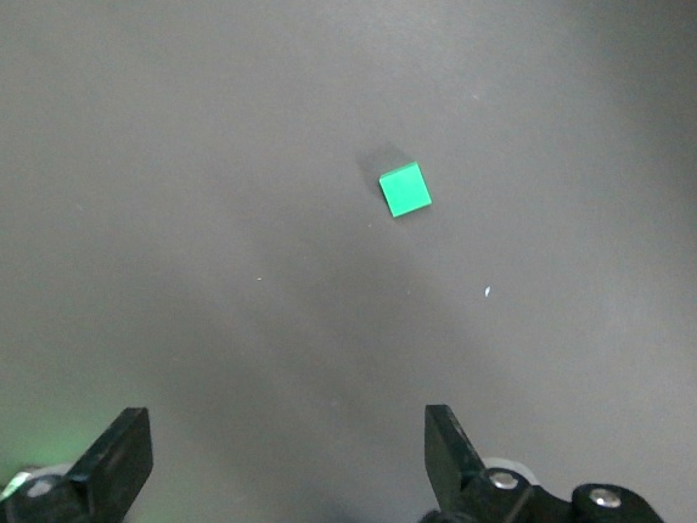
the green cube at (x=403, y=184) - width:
3.4 centimeters.
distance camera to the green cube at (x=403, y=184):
40.8 centimeters.
